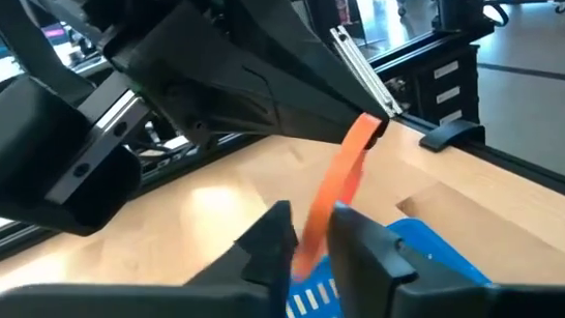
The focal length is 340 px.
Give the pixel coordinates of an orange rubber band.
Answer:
[345,169]

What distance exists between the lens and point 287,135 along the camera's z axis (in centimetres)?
12.9

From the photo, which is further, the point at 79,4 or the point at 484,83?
the point at 484,83

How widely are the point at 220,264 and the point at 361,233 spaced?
0.035 meters

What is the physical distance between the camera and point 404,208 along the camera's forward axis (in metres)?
0.272

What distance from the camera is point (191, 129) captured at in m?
0.139

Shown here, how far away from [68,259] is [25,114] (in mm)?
356

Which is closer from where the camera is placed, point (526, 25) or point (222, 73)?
point (222, 73)

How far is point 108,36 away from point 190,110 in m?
0.038

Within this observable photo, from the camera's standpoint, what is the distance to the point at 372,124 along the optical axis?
10.2cm

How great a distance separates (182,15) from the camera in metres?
0.108

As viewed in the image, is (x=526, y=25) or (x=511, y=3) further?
(x=511, y=3)

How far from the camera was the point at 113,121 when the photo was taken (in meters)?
0.123

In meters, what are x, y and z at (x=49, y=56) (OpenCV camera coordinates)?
(-0.274, -0.120, 0.389)

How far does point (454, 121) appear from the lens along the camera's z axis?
0.345 m

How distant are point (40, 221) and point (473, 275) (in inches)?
6.66

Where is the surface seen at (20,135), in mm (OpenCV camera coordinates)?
(-77, -7, 97)

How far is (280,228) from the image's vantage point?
8.2 cm
